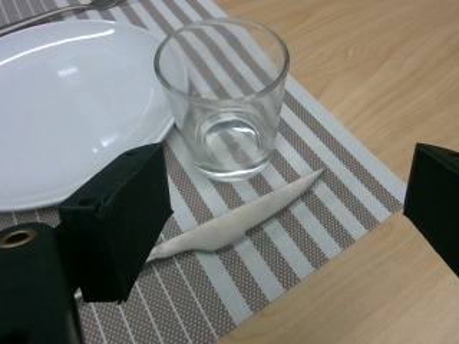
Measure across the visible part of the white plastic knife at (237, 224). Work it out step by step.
Actual size ≈ 2.0 cm
Edge pixels: (231, 210), (243, 237)
Size in pixels = √((243 − 231)² + (237 − 210)²) = 30 px
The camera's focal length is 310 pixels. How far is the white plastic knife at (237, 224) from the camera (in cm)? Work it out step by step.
Distance = focal length × actual size ÷ size in pixels = 310 × 2.0 ÷ 30 = 20.7 cm
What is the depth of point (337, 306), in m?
0.183
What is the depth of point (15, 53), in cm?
28.2
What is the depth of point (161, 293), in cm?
18.3
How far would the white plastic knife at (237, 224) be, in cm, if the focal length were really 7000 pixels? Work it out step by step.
Distance = focal length × actual size ÷ size in pixels = 7000 × 2.0 ÷ 30 = 466.7 cm
